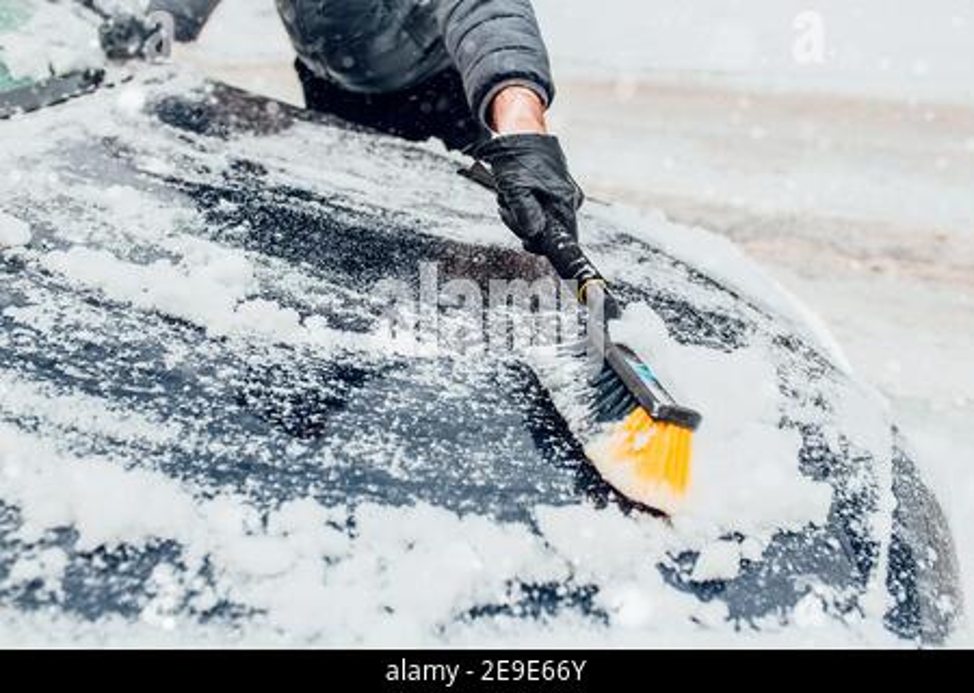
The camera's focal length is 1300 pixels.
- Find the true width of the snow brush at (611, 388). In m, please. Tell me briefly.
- It's about 0.10 m across.
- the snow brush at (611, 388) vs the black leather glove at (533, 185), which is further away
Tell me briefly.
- Probably the black leather glove.
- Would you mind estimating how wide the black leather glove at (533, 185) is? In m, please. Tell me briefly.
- Probably around 0.10 m.
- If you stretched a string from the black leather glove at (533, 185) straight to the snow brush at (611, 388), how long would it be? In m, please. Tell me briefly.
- It's about 0.34 m.
